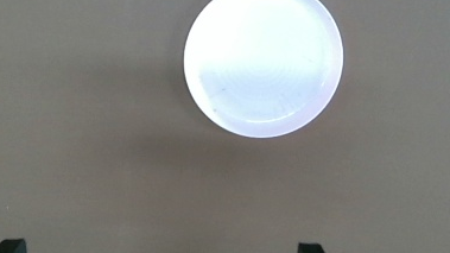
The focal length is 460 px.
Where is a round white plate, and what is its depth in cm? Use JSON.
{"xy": [262, 57], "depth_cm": 54.2}
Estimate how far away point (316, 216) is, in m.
0.59
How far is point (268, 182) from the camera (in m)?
0.58
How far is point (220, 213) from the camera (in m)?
0.59
